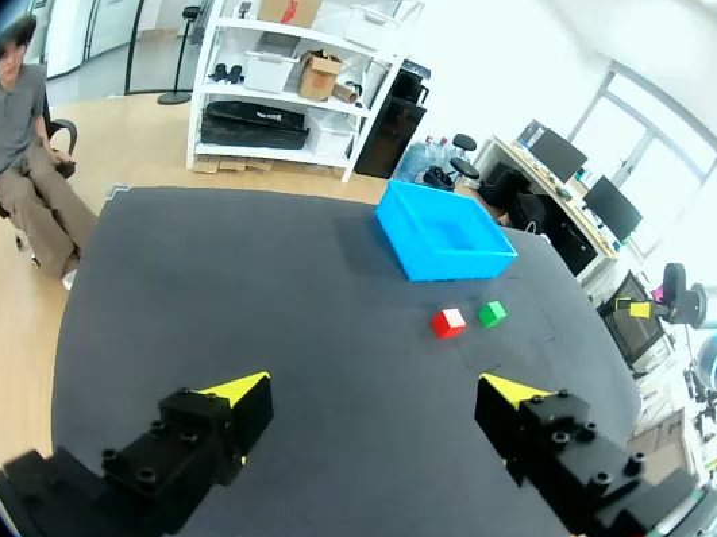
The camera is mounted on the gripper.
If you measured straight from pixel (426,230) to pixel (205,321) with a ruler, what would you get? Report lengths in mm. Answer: 407 millimeters
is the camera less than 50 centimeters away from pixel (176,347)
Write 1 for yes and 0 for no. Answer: 1
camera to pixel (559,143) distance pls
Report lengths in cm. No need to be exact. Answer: 194 centimeters
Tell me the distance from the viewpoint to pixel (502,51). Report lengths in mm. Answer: 1689 millimeters
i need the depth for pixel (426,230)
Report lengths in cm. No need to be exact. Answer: 52 centimeters
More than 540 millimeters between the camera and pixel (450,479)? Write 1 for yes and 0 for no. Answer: 0
